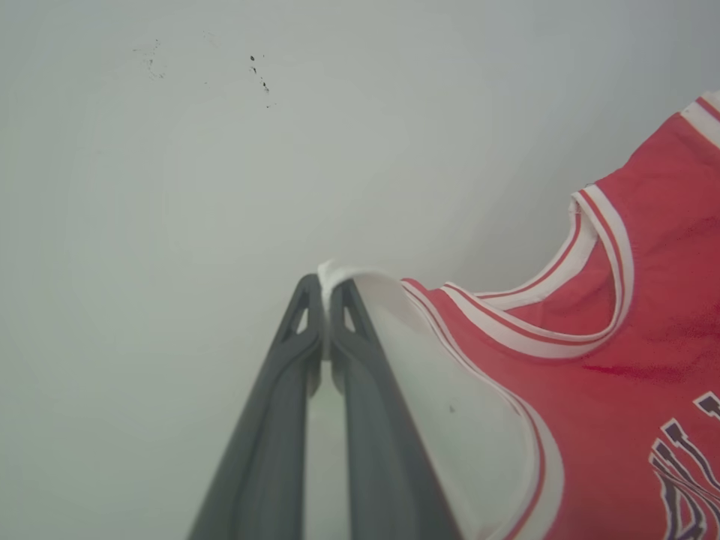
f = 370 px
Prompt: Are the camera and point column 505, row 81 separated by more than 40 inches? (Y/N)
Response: N

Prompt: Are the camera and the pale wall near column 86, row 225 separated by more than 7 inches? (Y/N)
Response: Y

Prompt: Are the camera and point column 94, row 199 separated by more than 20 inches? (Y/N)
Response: N

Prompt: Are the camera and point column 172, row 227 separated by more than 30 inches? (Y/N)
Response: N

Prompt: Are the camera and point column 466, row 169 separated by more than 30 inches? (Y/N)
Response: N

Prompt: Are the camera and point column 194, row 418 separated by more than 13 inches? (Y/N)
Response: Y

